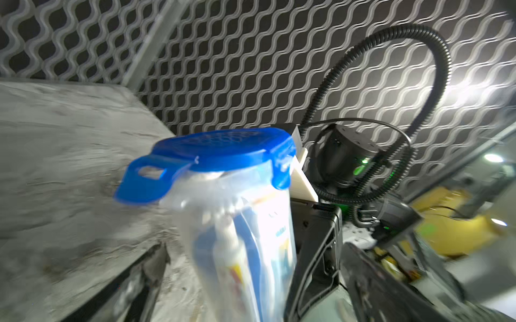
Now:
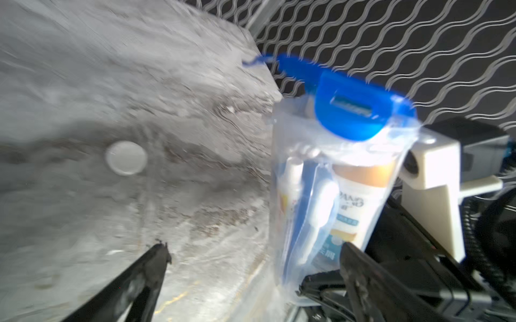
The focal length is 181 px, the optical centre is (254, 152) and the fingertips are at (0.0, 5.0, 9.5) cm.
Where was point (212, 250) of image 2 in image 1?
out of view
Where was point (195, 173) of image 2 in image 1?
[96, 275]
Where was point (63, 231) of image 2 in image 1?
out of view
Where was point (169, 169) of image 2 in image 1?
[58, 291]
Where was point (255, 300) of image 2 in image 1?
out of view
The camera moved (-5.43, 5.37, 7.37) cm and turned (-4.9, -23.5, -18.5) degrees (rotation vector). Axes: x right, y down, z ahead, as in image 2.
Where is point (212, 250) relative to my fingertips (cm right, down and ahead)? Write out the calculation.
Same point in image 1: out of view, so can't triangulate
Depth ≈ 28.0 cm
Right of the camera ≈ -6.5 cm
Down from the camera ≈ 14.2 cm
From the fingertips = (right, down, depth) - fingertips = (-6.5, 14.2, 28.0) - (0.0, 5.0, 9.5) = (-6.5, 9.2, 18.5) cm
Between the fingers? no
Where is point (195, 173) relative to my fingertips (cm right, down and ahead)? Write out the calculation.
Same point in image 1: (96, 275)
Lens distortion: small, but non-square pixels can throw off triangulation
Depth ≈ 31.1 cm
Right of the camera ≈ -10.1 cm
Down from the camera ≈ 3.4 cm
From the fingertips = (right, down, depth) - fingertips = (-10.1, 3.4, 31.1) - (0.0, 5.0, 9.5) = (-10.1, -1.6, 21.6) cm
Between the fingers? no
